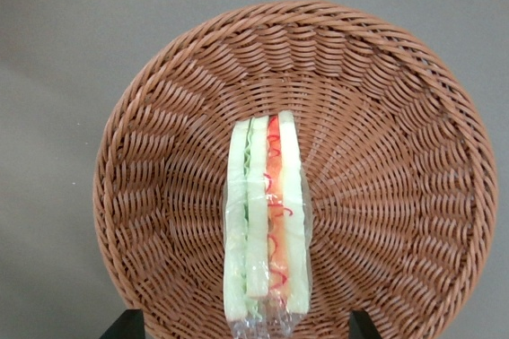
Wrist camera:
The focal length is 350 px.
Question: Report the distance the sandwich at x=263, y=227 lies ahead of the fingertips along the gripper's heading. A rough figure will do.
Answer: 5 centimetres.

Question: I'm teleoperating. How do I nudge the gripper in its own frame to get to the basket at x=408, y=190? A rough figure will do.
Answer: Move the gripper 12 centimetres right, 4 centimetres up and 13 centimetres forward.

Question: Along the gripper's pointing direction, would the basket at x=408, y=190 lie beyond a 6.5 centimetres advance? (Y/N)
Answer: Y.

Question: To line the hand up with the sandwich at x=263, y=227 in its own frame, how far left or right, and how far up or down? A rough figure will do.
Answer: Right by 1 centimetre, up by 3 centimetres.

